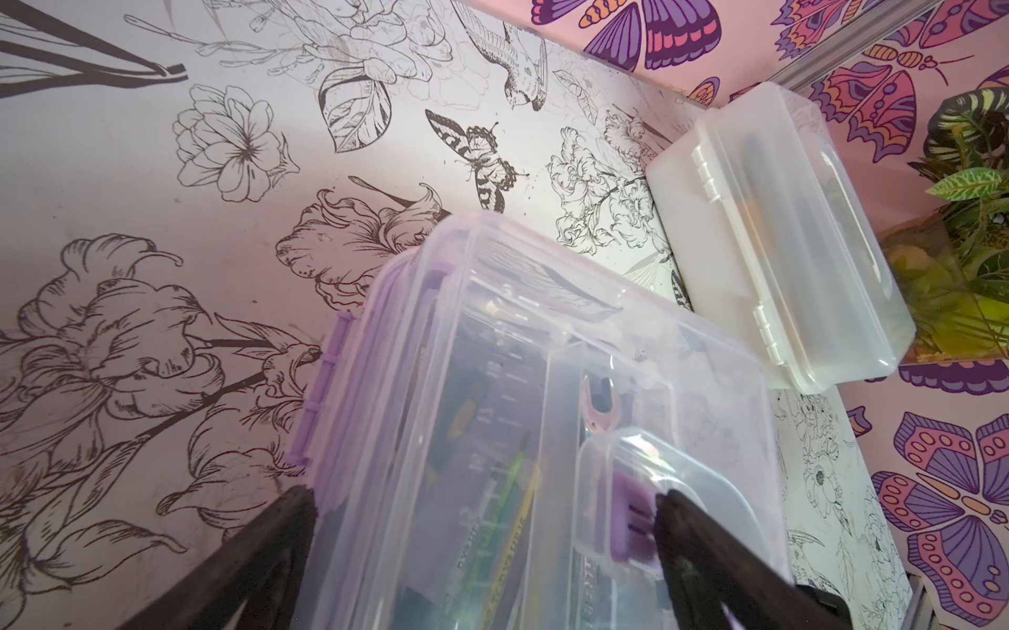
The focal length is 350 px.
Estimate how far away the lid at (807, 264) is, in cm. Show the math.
Actual size ≈ 24.6 cm
Edges: (735, 101), (858, 378)
Size in the image = sqrt((858 - 735)^2 + (378 - 101)^2) = 303 px
Depth = focal length * actual size / size in the image = 350 * 24.6 / 303 = 28.4 cm
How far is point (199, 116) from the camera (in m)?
0.185
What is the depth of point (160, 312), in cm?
15.6
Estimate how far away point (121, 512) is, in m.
0.135
